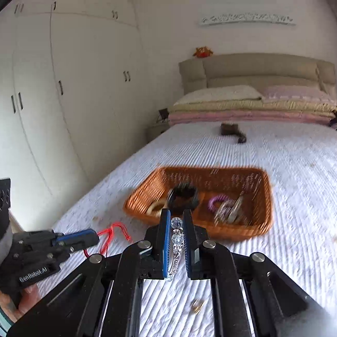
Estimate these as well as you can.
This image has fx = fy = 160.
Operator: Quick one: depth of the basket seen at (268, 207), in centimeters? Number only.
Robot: 21.7
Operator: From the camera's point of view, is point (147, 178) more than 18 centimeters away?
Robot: yes
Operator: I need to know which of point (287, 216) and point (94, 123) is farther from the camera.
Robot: point (94, 123)
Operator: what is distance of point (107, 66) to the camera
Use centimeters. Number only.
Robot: 129.5
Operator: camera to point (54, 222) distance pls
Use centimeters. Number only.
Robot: 92.1
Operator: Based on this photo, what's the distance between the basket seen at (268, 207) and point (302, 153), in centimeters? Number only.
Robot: 44.1
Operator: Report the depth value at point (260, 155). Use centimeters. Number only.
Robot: 51.7
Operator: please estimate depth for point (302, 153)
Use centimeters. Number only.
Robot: 45.1
